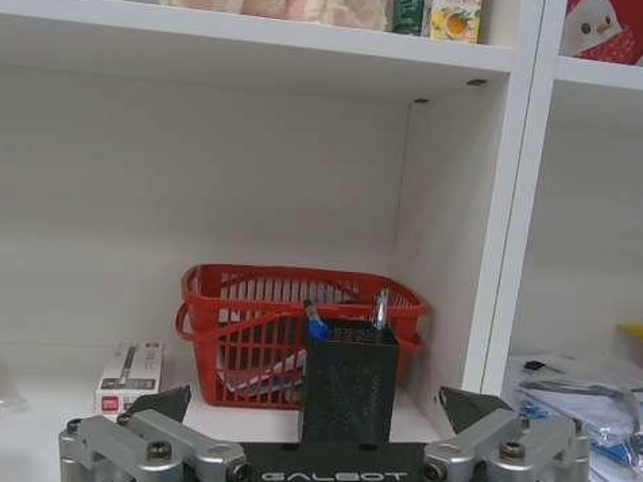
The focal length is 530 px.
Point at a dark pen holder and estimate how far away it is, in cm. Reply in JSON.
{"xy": [348, 385], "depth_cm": 41.6}
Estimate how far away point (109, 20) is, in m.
0.371
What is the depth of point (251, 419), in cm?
50.6
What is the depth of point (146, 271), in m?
0.651
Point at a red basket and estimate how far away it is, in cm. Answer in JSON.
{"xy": [244, 308], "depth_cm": 48.5}
